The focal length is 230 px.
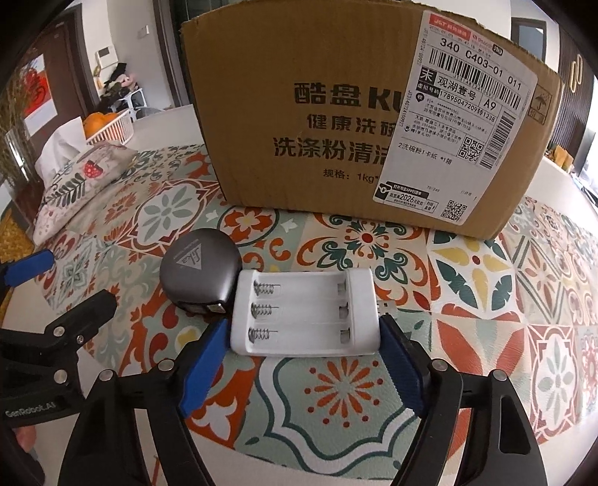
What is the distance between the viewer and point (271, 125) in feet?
0.391

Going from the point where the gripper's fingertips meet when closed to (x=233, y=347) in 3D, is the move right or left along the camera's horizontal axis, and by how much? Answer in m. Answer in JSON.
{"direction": "left", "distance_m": 0.036}

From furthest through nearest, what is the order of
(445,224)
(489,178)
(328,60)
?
(445,224) > (489,178) > (328,60)

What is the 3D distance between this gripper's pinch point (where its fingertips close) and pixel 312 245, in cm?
5.6

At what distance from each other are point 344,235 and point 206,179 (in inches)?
6.37

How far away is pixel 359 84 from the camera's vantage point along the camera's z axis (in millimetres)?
89

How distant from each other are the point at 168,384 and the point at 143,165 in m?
0.351

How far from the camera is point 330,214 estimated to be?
17.8cm

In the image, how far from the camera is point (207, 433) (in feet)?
0.293

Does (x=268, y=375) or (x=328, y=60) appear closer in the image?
(x=328, y=60)

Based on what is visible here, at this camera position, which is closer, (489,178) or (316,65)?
(316,65)

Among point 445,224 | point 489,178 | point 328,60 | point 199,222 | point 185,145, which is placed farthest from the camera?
point 185,145

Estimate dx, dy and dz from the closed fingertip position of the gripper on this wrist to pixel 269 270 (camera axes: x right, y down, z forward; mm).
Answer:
(-23, -28, 21)

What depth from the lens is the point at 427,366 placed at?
70 mm

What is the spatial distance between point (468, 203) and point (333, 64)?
0.124 metres

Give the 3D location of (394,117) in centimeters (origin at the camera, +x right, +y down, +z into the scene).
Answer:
(4.9, -7.5, 9.9)

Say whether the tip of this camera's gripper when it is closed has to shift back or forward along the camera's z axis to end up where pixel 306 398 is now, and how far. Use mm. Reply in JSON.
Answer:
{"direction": "back", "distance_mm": 27}

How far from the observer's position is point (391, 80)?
0.083 metres

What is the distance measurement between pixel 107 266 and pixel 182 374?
0.175 meters

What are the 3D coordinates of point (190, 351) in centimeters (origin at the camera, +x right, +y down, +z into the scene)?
(-4.6, 3.9, 8.1)

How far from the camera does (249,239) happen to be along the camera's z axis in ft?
0.551

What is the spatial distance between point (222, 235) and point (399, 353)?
0.387ft

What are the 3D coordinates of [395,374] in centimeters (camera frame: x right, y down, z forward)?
(4.0, 5.0, 8.4)

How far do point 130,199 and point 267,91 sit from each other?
0.233m

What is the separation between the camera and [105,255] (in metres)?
0.170

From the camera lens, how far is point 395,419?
0.090m

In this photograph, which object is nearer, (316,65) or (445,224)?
(316,65)
